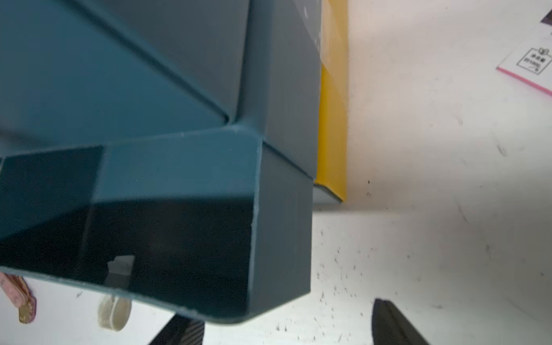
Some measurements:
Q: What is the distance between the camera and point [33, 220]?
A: 18.5 centimeters
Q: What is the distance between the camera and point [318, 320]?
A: 20.3 centimeters
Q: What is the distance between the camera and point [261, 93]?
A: 9.0 centimeters
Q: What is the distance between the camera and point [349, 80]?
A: 23.4 centimeters
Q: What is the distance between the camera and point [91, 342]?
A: 29.4 centimeters
